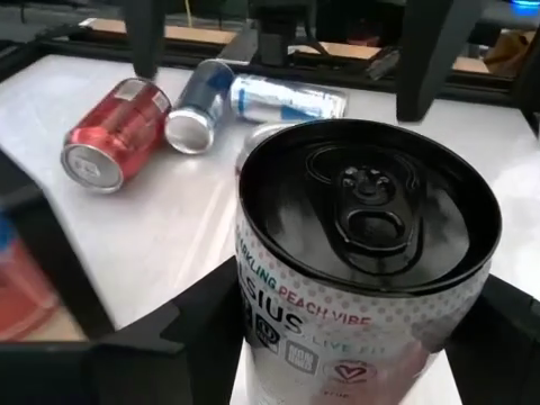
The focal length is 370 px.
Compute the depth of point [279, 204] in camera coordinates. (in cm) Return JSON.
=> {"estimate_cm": 7.9}
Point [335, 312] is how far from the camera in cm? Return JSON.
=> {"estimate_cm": 6.5}
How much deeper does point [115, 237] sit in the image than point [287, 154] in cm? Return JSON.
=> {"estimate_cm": 23.2}
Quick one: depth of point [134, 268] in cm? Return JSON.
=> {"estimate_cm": 29.9}
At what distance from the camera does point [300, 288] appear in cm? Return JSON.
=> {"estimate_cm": 6.5}
